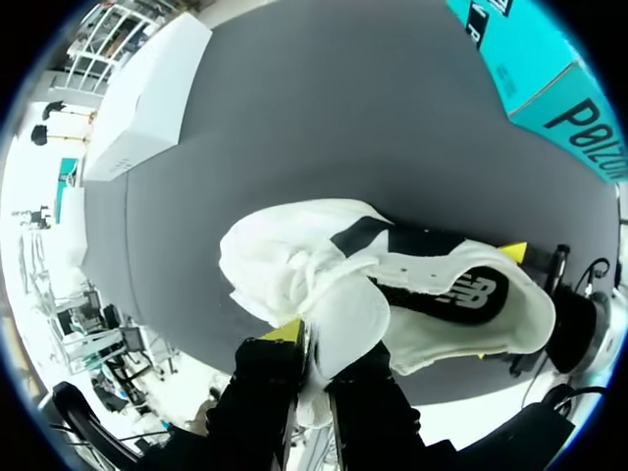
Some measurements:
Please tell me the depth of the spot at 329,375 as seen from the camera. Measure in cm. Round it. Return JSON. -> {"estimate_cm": 7}
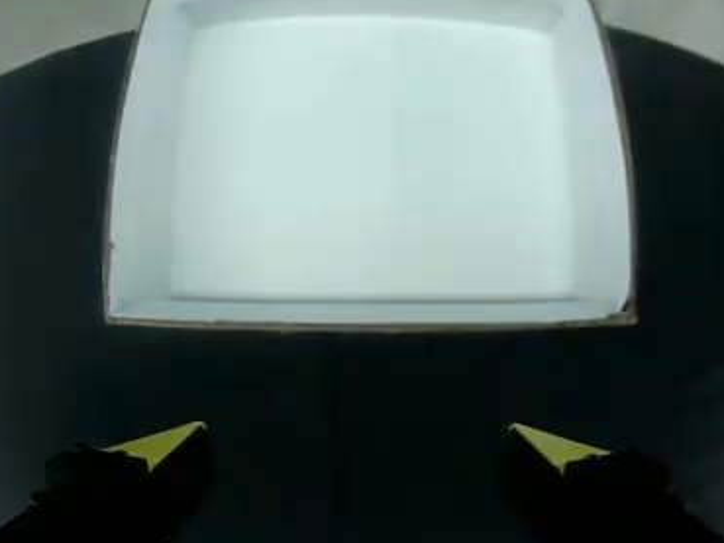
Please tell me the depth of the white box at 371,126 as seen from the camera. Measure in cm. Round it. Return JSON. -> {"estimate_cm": 35}
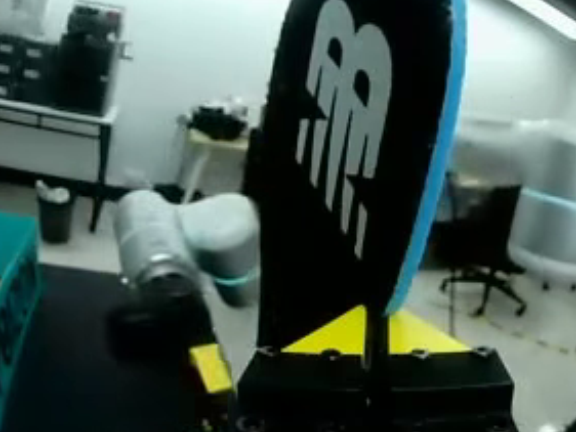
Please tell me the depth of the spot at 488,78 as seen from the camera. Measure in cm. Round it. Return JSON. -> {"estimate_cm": 368}
